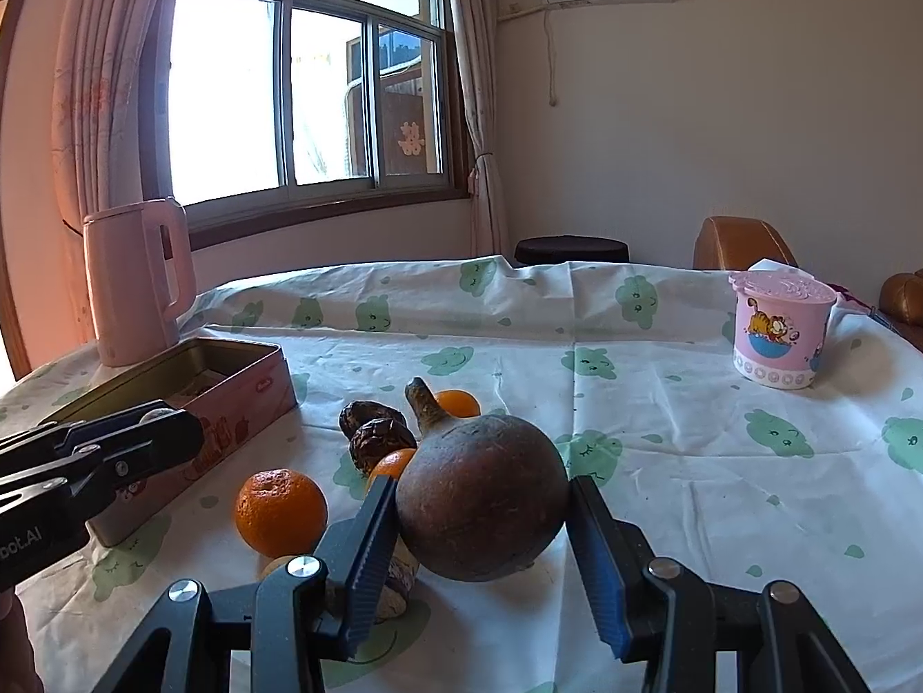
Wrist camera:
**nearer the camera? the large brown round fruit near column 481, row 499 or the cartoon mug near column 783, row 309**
large brown round fruit

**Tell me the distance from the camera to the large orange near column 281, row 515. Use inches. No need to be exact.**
7

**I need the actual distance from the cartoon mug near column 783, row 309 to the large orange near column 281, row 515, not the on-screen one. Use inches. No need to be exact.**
14

